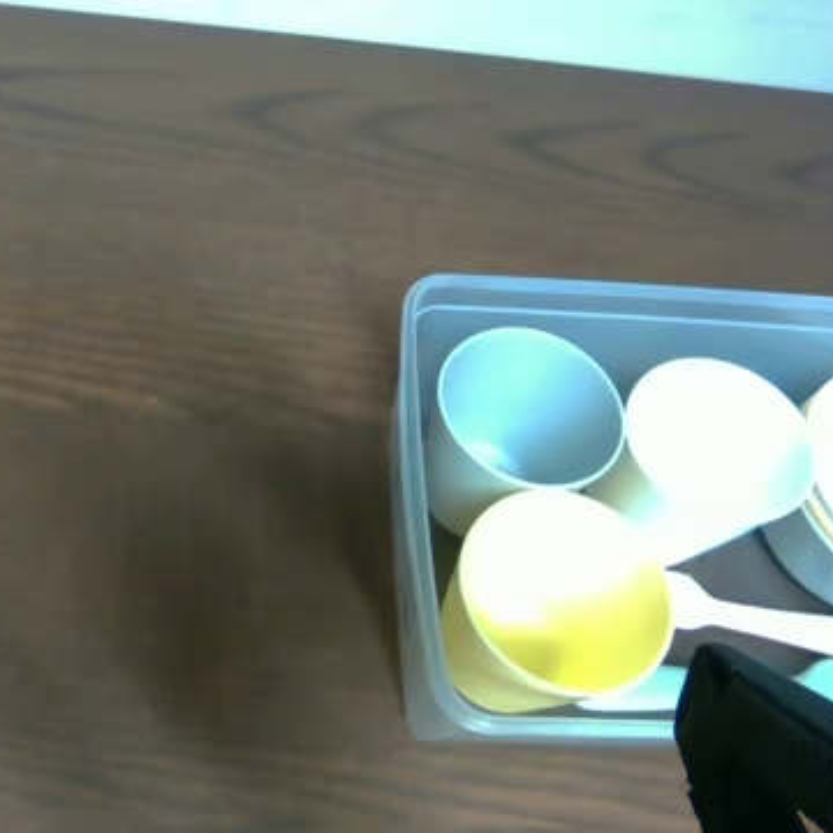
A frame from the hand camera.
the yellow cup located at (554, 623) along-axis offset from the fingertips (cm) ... 17.9
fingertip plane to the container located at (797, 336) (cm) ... 25.2
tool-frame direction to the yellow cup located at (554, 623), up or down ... down
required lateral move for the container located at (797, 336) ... right
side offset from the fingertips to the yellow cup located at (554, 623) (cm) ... 10.5 to the right
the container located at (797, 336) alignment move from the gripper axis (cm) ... 22.3 to the right; 4.4 down
